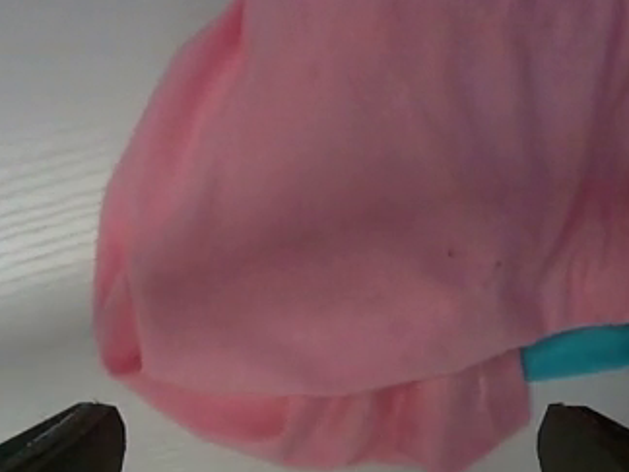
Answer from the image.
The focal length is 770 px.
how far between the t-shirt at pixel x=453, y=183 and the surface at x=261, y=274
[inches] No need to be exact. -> Best guess: 2 inches.
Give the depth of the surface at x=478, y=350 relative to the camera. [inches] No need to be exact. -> Maybe 9 inches.
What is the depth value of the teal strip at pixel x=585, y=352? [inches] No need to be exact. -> About 10 inches.
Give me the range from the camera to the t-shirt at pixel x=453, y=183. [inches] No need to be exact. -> I'd estimate 8 inches.
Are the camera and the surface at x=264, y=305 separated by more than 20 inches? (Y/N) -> N.
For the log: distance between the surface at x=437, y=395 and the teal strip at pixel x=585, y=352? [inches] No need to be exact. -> That's roughly 2 inches.
